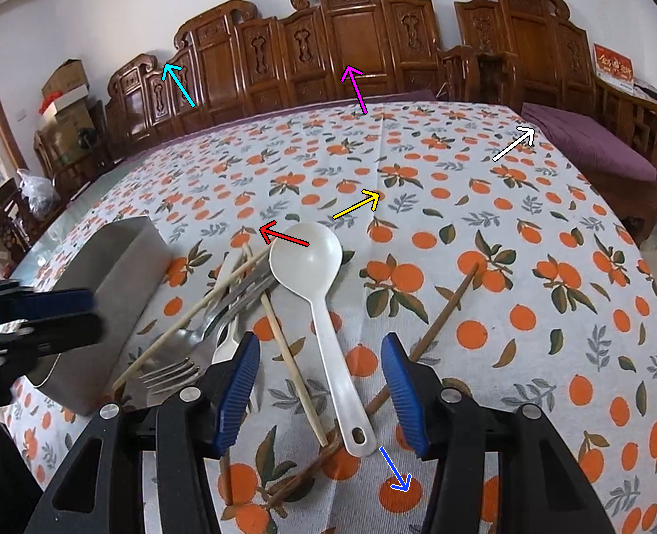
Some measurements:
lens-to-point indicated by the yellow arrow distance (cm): 28.9
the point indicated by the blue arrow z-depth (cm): 10.7
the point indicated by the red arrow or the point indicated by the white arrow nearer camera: point indicated by the red arrow
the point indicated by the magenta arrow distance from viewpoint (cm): 102.9
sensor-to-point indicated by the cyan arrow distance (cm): 114.6
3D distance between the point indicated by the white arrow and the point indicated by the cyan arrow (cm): 177.3
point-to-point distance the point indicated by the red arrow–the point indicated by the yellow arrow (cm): 12.4
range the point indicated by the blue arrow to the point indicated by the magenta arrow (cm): 135.3
